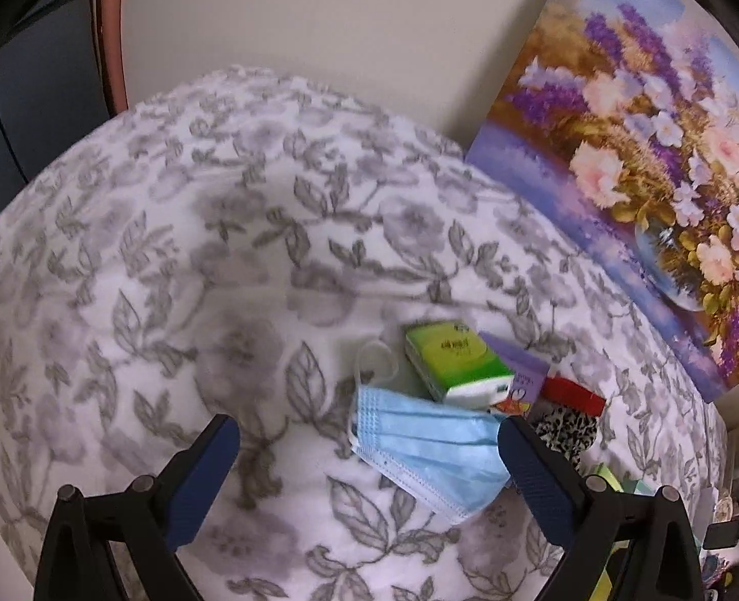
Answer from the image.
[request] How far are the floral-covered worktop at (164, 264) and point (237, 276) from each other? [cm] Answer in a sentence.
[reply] The distance from the floral-covered worktop at (164, 264) to point (237, 276) is 6.7 cm.
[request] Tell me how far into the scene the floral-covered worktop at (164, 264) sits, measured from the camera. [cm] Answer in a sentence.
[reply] In this image, the depth of the floral-covered worktop at (164, 264) is roughly 21.0 cm.
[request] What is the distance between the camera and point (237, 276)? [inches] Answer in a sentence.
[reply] From where the picture was taken, point (237, 276) is about 8.5 in away.
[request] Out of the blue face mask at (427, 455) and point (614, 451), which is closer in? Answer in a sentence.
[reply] The nearer to the camera, of the blue face mask at (427, 455) and point (614, 451), is the blue face mask at (427, 455).
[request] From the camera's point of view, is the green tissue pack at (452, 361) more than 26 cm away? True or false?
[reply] False.
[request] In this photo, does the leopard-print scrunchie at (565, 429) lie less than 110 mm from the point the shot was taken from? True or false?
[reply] False.
